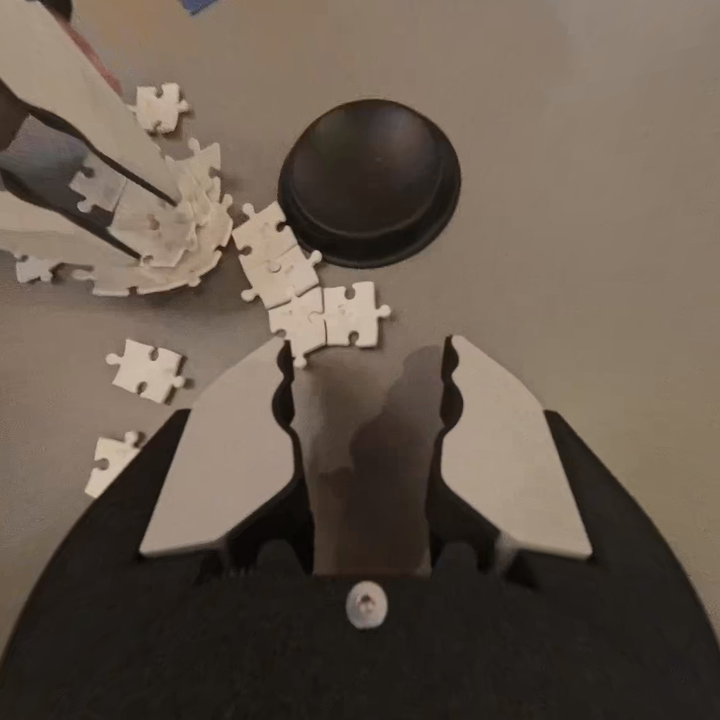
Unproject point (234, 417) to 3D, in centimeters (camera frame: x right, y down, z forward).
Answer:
(-3.1, 1.5, 8.8)

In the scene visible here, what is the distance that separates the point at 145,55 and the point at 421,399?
25.9 cm

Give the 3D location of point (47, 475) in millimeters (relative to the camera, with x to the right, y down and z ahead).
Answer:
(-148, 55, 169)

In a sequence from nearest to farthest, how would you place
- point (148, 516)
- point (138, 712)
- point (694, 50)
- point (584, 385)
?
point (138, 712)
point (148, 516)
point (584, 385)
point (694, 50)

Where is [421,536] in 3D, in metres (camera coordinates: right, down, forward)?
(0.026, 0.073, 0.141)

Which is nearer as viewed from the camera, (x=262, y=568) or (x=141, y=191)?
(x=262, y=568)

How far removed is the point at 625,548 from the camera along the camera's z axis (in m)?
0.06

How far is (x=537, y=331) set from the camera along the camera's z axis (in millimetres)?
151

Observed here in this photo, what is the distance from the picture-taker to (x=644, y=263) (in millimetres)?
150

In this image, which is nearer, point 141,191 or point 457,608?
point 457,608

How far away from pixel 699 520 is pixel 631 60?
0.22 metres

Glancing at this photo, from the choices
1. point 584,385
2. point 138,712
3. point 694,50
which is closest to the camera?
point 138,712

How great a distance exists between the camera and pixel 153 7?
0.724 ft

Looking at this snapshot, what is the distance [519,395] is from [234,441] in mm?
75

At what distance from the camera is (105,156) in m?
0.11

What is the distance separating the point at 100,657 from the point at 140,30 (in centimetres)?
31.1

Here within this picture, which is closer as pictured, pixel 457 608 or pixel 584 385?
pixel 457 608

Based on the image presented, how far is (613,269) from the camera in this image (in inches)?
5.97

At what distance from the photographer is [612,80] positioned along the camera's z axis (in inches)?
6.69

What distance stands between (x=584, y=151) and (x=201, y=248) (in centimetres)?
19.4

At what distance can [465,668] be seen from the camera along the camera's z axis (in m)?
0.04

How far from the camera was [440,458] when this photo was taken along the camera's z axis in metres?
0.08
